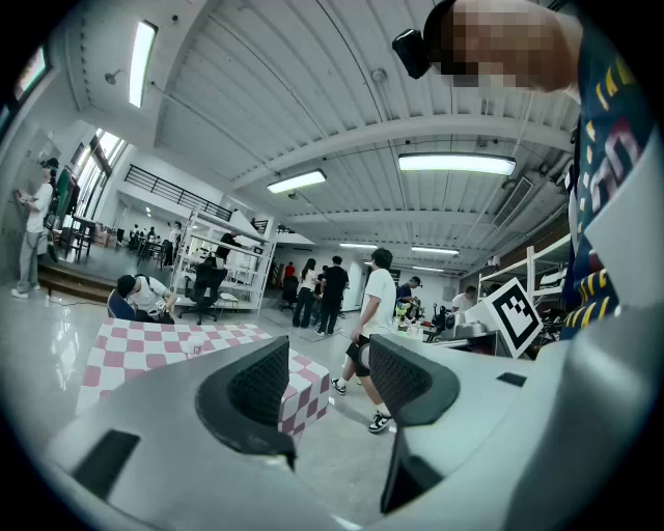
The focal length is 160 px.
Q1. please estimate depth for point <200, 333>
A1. About 58.6cm from the camera.

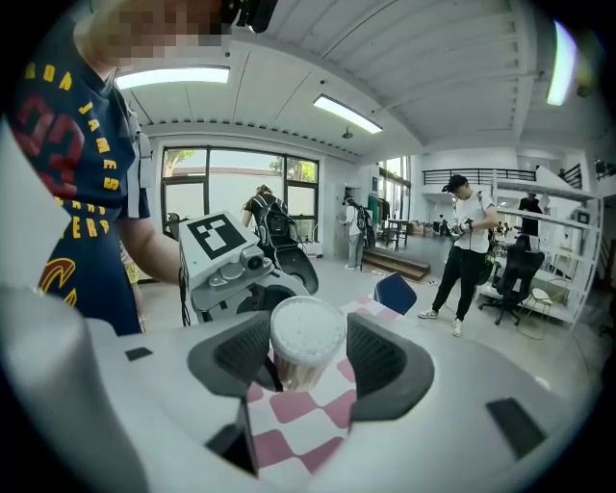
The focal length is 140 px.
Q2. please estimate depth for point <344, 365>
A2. About 31.2cm from the camera.

